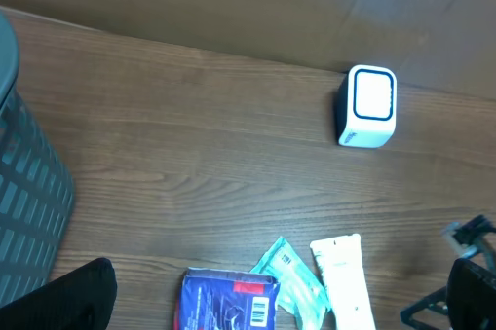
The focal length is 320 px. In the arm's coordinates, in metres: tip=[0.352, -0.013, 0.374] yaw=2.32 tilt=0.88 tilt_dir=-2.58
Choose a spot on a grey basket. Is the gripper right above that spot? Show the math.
Grey basket: pixel (18, 182)
Where the gripper would land: (215, 294)
Gap right in the picture ≈ -0.192 m
Gap up in the picture ≈ 0.090 m
Picture right, in the arm's axes = (cos(yaw), sin(yaw)) = (cos(2.32), sin(2.32)) = (-0.681, 0.732)
Picture up, in the arm's axes = (-sin(yaw), cos(yaw)) = (-0.732, -0.681)
Move = gap right · picture right + gap up · picture up = -0.192 · (-0.681, 0.732) + 0.090 · (-0.732, -0.681) = (0.065, -0.202) m
New position = tip + move = (0.352, -0.013) + (0.065, -0.202) = (0.417, -0.215) m
Distance to move = √(0.065² + (-0.202)²) = 0.212 m
Lined up (within 0.02 m)? 0.212 ≥ 0.02, so no
